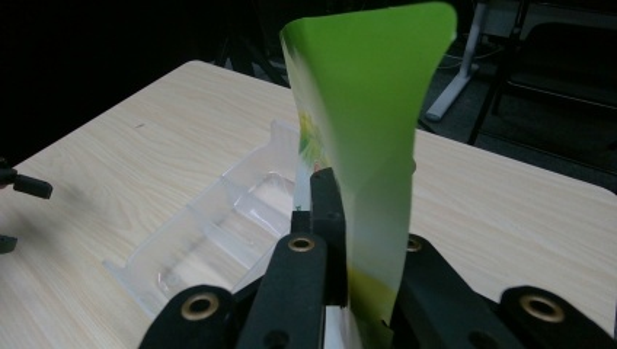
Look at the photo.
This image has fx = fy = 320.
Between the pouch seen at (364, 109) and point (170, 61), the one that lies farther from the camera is point (170, 61).
